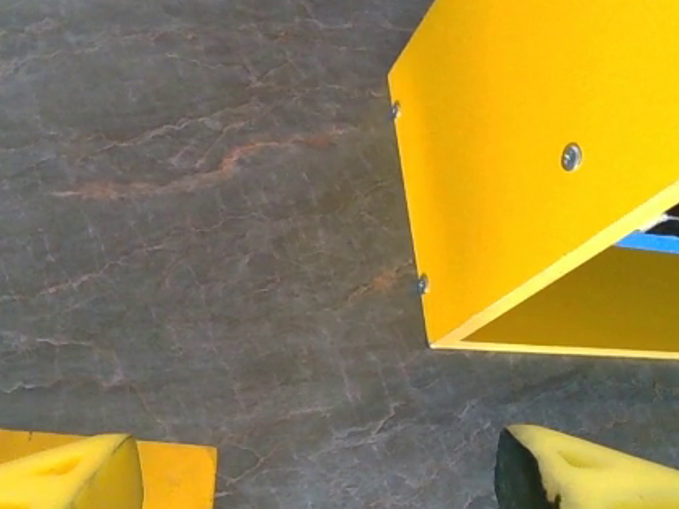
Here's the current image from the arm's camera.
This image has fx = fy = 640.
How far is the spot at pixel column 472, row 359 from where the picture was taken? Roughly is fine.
37 cm

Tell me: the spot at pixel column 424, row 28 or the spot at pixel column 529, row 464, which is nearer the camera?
the spot at pixel column 529, row 464

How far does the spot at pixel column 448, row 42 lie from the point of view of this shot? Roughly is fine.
37 cm

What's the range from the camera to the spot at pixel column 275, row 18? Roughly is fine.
43 cm

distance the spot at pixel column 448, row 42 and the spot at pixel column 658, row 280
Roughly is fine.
22 cm

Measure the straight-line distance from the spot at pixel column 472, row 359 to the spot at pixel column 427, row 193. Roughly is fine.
10 cm

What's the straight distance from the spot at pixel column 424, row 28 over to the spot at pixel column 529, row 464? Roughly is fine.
37 cm

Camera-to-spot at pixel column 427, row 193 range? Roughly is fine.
38 cm

